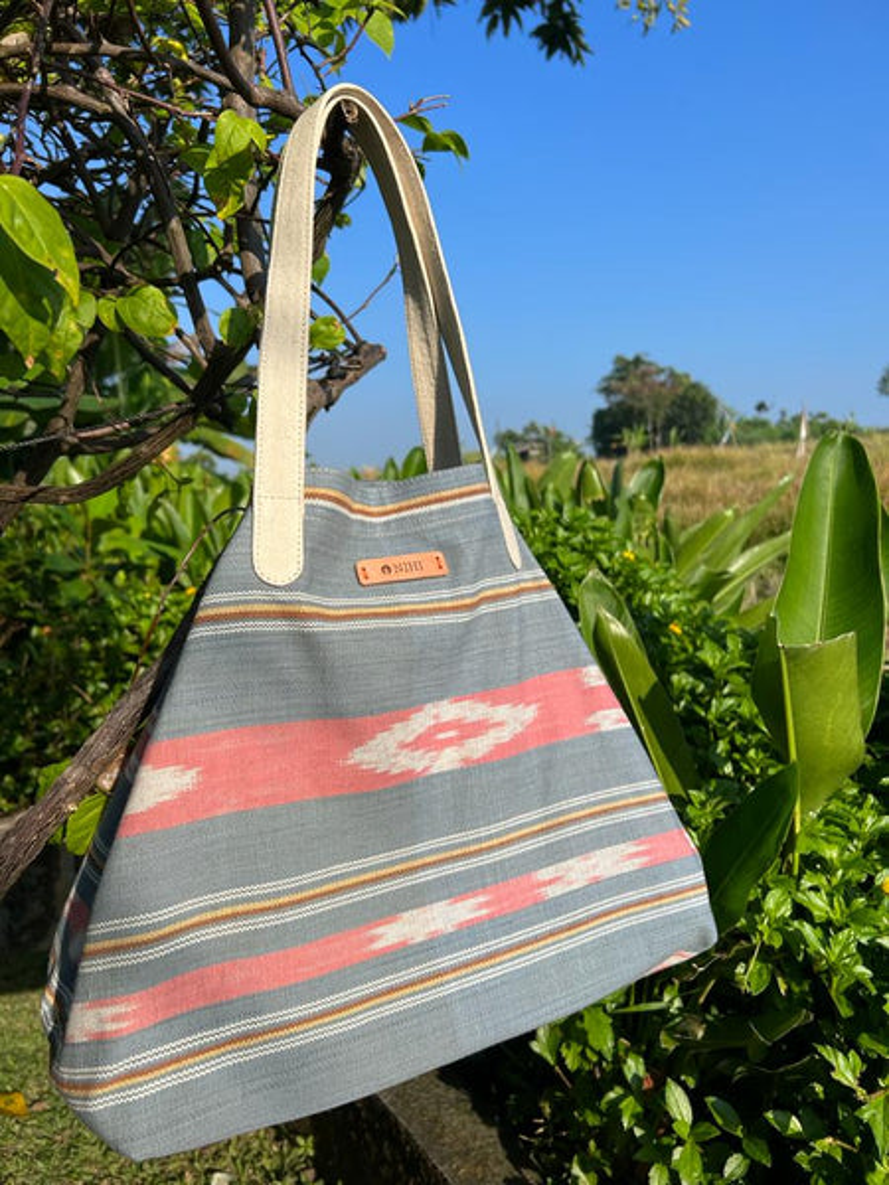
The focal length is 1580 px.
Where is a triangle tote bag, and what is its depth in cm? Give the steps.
Pixel: (360, 773)
Endpoints: (297, 1112), (392, 125)
Size in the image = √((392 − 297)² + (1112 − 125)²) = 992 px
Real size ≈ 60.3 cm
Depth = focal length × real size ÷ size in the image = 1580 × 60.3 ÷ 992 = 96.0 cm
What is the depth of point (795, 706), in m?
1.194
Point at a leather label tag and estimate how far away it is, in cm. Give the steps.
Pixel: (402, 567)
Endpoints: (356, 573), (447, 563)
Size in the image = √((447 − 356)² + (573 − 563)²) = 92 px
Real size ≈ 5.8 cm
Depth = focal length × real size ÷ size in the image = 1580 × 5.8 ÷ 92 = 99.6 cm
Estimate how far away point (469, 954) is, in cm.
98.3
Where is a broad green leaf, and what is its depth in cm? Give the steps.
Pixel: (838, 563)
Endpoints: (834, 433), (866, 733)
Size in the image = √((866 − 834)² + (733 − 433)²) = 302 px
Real size ≈ 25.6 cm
Depth = focal length × real size ÷ size in the image = 1580 × 25.6 ÷ 302 = 133.9 cm
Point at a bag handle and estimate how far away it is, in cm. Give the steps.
Pixel: (297, 316)
Endpoints: (297, 577), (372, 99)
Size in the image = √((372 − 297)² + (577 − 99)²) = 484 px
Real size ≈ 29.4 cm
Depth = focal length × real size ÷ size in the image = 1580 × 29.4 ÷ 484 = 96.0 cm
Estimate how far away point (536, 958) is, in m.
1.006
